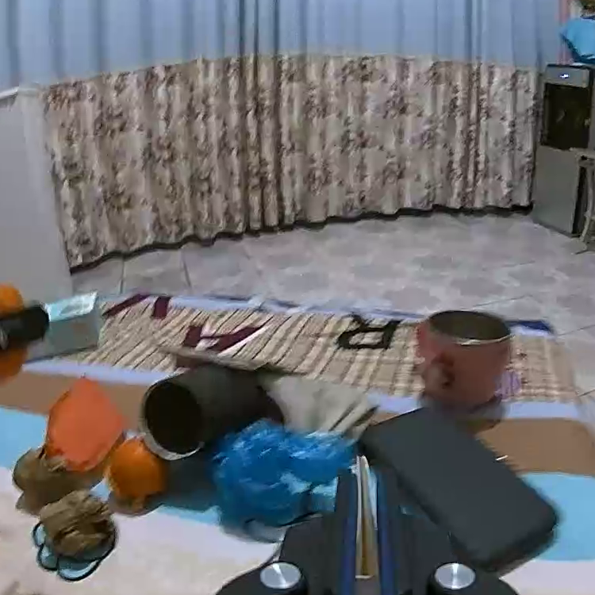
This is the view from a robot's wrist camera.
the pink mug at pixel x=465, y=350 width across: 7.8 cm.
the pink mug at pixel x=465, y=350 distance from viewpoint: 39.2 cm.
